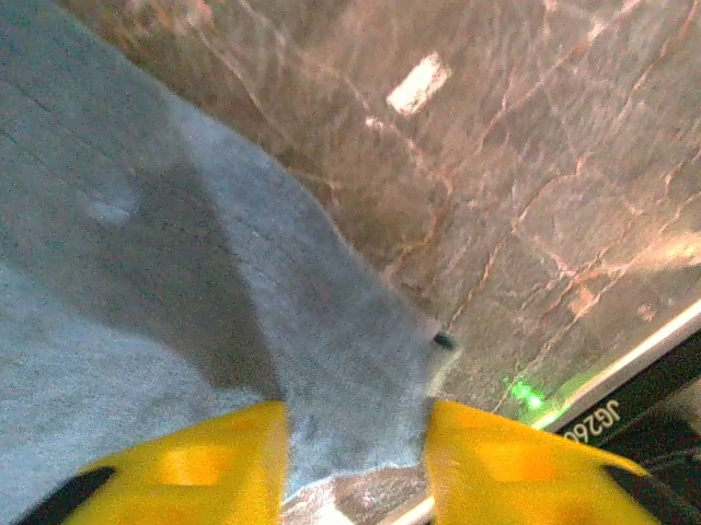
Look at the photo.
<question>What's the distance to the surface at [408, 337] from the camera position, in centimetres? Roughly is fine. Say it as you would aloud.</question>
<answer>nine centimetres</answer>
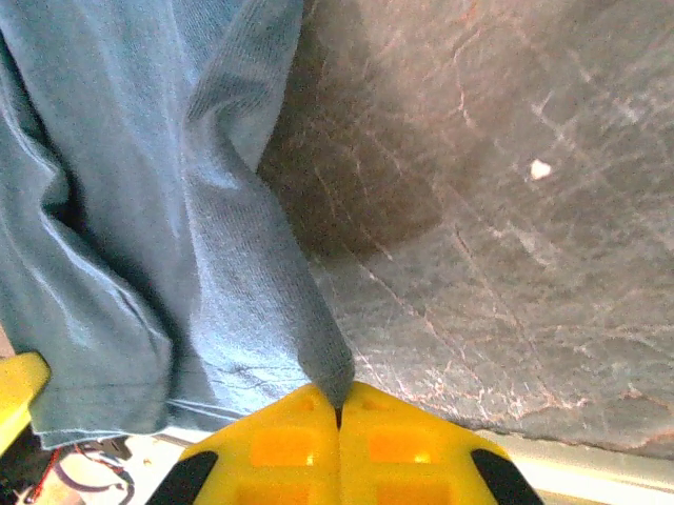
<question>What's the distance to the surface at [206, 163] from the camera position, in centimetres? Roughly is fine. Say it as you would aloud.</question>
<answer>nine centimetres</answer>
